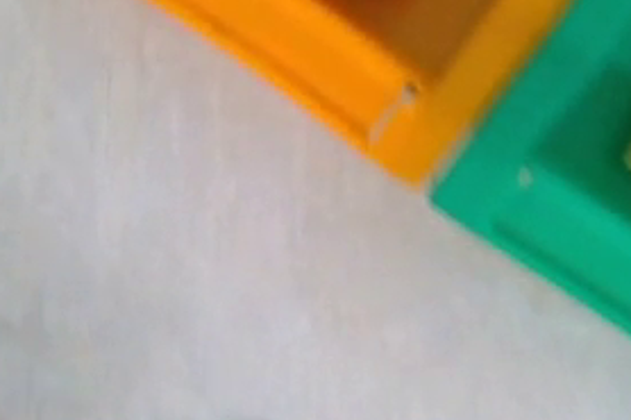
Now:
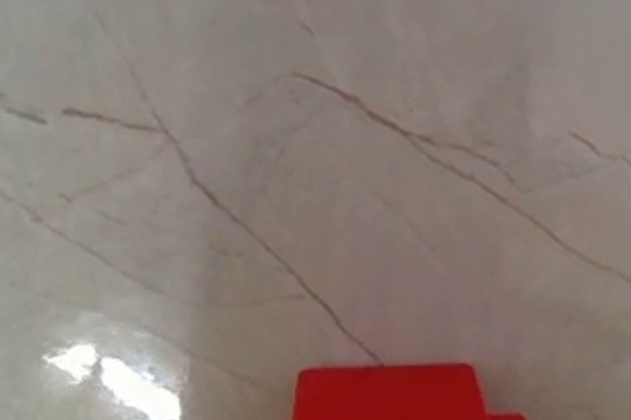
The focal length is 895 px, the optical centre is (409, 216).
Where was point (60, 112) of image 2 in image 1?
out of view
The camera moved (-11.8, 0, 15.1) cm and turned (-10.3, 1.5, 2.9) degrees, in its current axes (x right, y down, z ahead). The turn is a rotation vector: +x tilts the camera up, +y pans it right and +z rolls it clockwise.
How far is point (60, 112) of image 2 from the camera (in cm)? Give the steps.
In image 1: out of view, so can't triangulate
Depth by eye ≈ 9.0 cm
